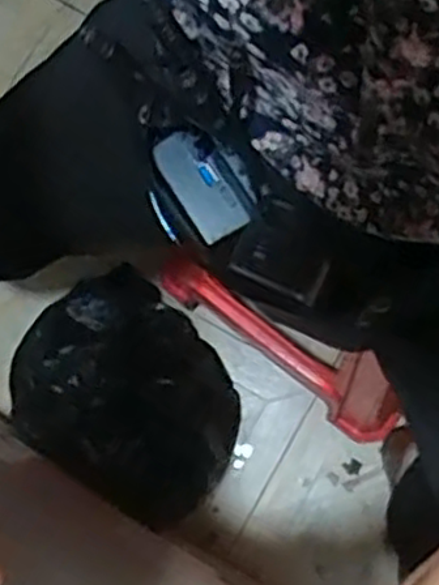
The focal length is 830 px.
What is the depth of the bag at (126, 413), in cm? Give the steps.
Edge pixels: (35, 320), (222, 478)
Physical size: about 30.5 cm
Apparent size = sqrt((222 - 35)^2 + (478 - 320)^2) = 245 px
Distance = focal length * physical size / apparent size = 830 * 30.5 / 245 = 103.3 cm
